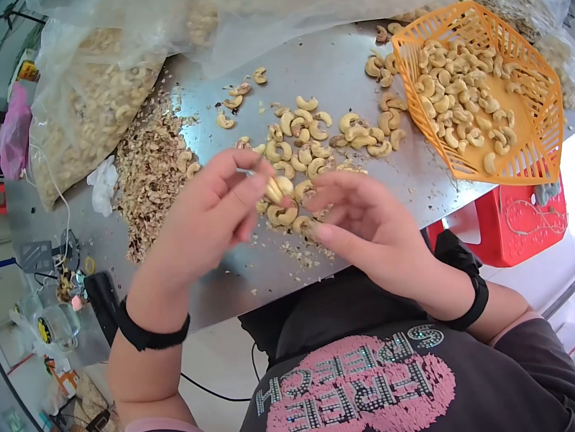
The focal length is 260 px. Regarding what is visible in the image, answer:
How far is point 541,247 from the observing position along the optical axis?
1.307 ft

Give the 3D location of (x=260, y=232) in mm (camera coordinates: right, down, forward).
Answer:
(-32, 19, 302)

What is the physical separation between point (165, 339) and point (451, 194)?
0.34 meters

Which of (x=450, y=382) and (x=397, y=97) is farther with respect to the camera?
(x=397, y=97)

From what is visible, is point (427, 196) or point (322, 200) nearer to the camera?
point (322, 200)

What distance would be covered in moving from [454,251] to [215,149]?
30.7 cm

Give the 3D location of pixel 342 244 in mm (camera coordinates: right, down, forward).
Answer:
(40, 21, 184)

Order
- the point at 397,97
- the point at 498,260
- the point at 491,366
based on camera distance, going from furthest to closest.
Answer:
the point at 498,260
the point at 397,97
the point at 491,366

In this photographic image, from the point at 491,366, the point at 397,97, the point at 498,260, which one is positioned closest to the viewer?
the point at 491,366

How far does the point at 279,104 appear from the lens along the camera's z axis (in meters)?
0.29

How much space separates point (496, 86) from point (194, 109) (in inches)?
16.27

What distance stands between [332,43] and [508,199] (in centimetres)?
49.9

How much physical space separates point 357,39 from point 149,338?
15.55 inches

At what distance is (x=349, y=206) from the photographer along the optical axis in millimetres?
226

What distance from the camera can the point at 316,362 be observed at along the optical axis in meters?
0.22

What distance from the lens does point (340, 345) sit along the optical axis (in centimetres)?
23.8

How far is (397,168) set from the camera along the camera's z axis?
26.7 centimetres

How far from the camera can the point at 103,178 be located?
33.6 centimetres

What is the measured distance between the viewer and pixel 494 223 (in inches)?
17.34

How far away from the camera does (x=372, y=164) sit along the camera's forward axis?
0.27 m

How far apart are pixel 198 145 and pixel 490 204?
1.930 ft

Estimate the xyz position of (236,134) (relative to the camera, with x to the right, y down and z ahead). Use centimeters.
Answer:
(-6.6, -10.1, 30.3)
